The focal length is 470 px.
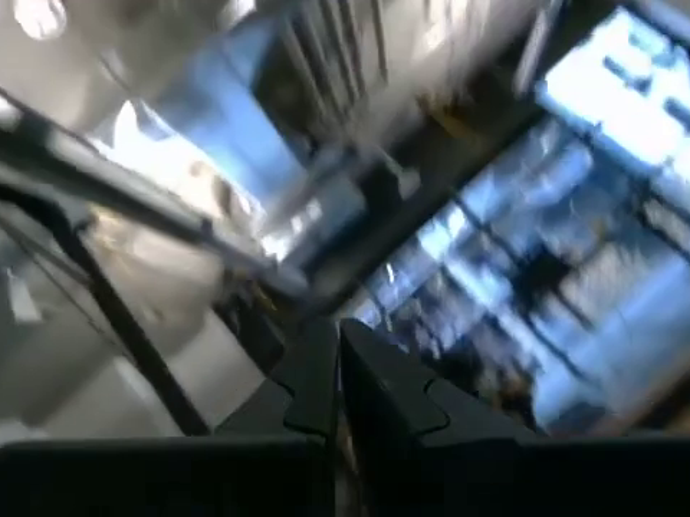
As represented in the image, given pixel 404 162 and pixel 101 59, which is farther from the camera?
pixel 404 162

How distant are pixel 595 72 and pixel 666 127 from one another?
70.8 centimetres

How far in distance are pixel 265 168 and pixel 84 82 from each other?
1.52 m

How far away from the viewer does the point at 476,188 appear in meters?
4.36

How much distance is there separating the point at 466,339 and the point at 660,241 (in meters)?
1.68

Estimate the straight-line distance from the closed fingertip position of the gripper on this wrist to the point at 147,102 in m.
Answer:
2.52

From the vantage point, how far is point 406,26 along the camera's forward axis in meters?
3.48

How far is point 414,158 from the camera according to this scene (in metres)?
4.55

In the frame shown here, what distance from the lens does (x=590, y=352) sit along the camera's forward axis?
395.2 centimetres

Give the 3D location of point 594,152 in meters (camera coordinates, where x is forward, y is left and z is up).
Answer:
(4.079, -2.074, 0.886)

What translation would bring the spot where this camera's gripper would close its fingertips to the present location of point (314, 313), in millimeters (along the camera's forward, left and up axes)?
(4593, 322, -535)

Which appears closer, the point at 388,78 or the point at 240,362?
the point at 388,78

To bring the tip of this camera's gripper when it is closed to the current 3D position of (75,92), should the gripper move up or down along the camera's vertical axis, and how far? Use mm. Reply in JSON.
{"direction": "up", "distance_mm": 752}

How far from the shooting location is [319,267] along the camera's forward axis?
182.65 inches

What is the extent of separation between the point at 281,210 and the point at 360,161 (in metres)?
0.96

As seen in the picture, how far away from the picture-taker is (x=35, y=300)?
2507 millimetres

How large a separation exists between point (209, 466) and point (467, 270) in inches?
174.03

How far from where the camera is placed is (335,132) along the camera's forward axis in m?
3.76

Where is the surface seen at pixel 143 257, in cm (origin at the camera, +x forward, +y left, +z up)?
(288.7, 129.3, 0.6)

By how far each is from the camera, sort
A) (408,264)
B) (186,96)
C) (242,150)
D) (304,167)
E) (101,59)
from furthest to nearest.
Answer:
(408,264), (304,167), (242,150), (186,96), (101,59)

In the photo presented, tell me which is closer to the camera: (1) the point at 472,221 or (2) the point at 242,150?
(2) the point at 242,150

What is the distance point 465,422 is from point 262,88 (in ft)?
9.96

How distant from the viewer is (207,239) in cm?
245.8

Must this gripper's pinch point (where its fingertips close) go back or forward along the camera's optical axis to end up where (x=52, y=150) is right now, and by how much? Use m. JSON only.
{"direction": "forward", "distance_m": 0.927}

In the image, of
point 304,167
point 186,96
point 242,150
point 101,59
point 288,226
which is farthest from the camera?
point 288,226

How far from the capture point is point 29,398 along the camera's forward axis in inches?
120.57

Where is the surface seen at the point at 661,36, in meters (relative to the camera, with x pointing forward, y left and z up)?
(3.960, -2.539, 1.789)
